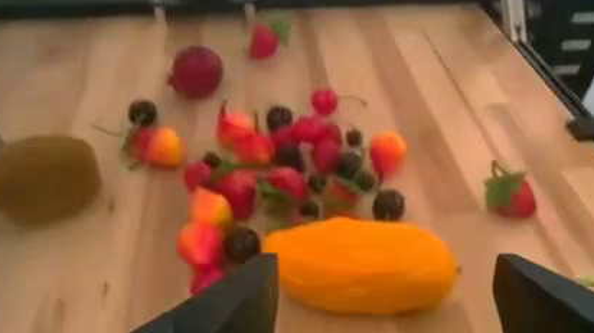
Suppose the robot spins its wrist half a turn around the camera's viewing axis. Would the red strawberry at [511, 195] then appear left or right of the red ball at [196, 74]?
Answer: Left.
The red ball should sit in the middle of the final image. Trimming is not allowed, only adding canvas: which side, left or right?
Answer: Left.
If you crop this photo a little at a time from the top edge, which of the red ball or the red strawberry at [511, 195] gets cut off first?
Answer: The red ball.
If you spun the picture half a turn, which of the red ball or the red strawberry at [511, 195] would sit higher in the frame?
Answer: The red strawberry.
